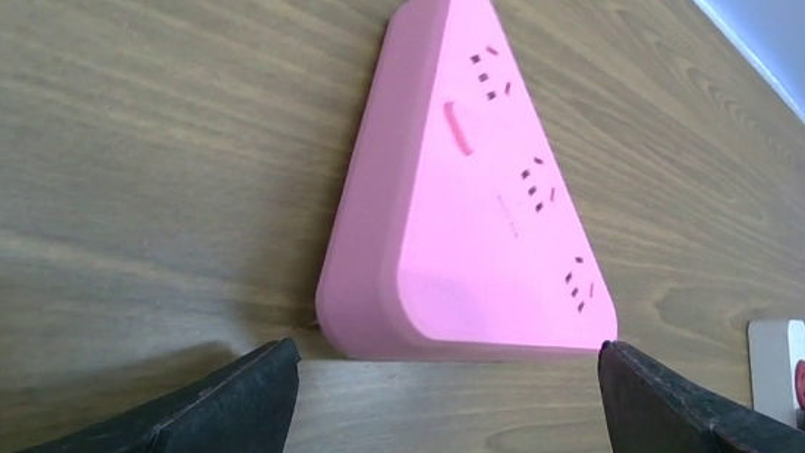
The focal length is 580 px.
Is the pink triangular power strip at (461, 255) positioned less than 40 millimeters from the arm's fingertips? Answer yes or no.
yes

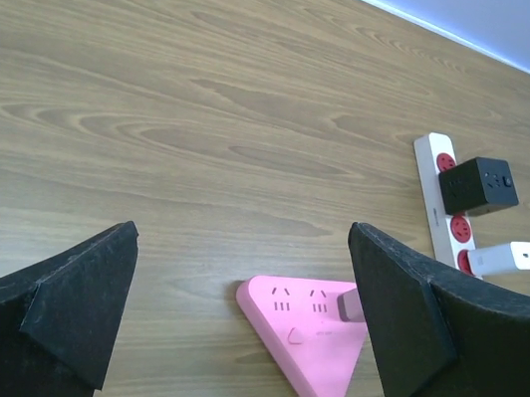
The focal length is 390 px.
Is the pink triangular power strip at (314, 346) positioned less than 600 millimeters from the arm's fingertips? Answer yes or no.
yes

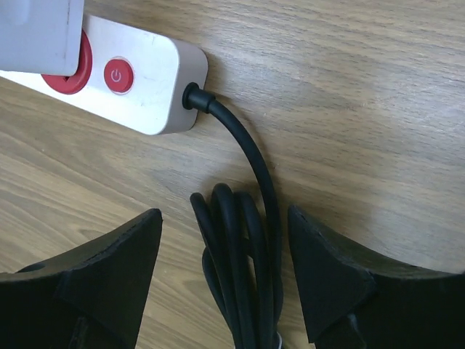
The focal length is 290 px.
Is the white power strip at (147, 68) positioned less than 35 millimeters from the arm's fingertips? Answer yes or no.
no

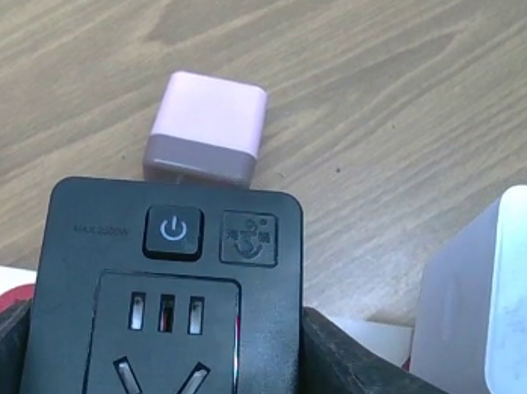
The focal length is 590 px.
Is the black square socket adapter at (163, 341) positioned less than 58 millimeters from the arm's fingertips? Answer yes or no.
yes

